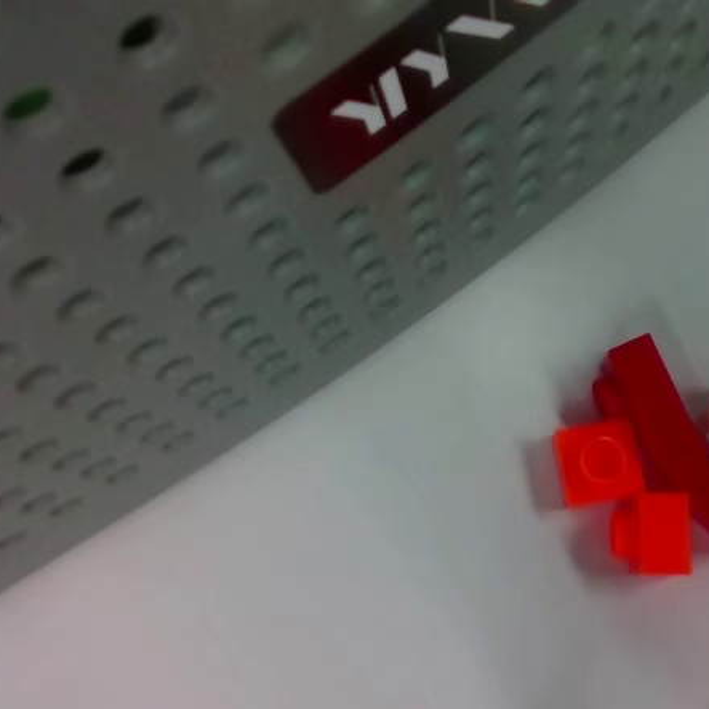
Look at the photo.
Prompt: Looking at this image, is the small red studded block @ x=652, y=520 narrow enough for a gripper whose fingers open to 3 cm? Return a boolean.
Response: true

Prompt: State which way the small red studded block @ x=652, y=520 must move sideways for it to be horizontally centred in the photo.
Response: left

